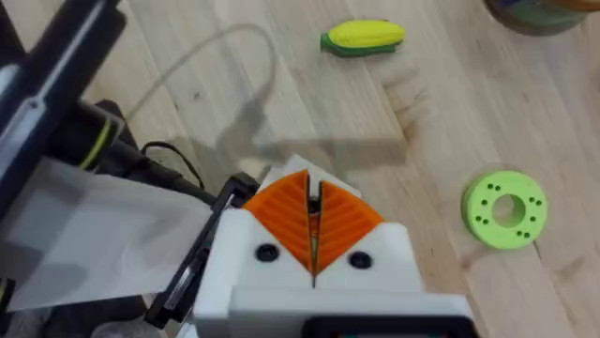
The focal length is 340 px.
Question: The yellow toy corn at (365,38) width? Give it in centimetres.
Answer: about 3.7 centimetres

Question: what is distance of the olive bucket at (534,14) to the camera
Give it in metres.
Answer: about 0.347 metres

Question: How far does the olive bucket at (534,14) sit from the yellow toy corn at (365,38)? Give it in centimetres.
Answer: about 17.1 centimetres

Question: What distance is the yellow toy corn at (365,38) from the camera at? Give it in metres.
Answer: about 0.361 metres

